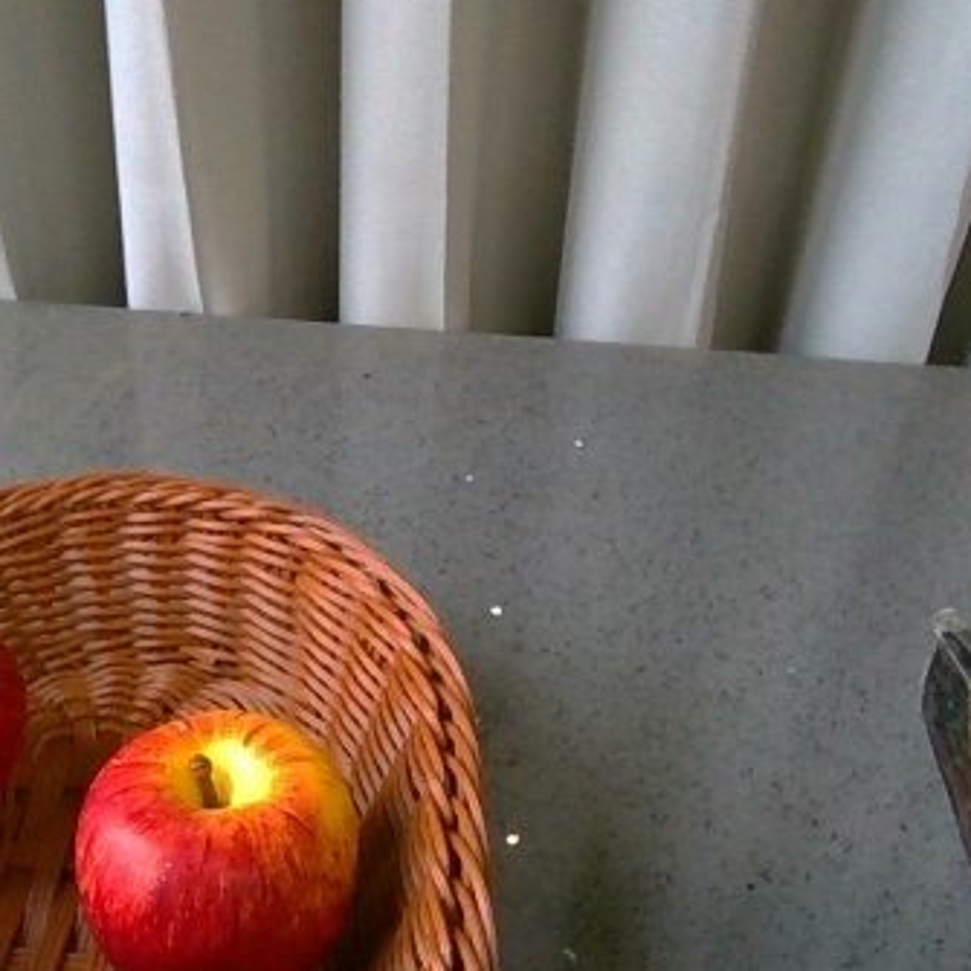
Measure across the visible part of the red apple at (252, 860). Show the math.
Real size ≈ 7.0 cm
Endpoints: (76, 860), (355, 860)
Size in the image = 355 - 76 = 279 px
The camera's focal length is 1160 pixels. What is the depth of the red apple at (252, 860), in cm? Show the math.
Distance from the camera = focal length * real size / size in the image = 1160 * 7.0 / 279 = 29.1 cm
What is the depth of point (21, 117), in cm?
66.1
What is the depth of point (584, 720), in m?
0.43
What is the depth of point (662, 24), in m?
0.59
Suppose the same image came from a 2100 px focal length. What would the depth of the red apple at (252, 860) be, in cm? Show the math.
Distance from the camera = focal length * real size / size in the image = 2100 * 7.0 / 279 = 52.7 cm
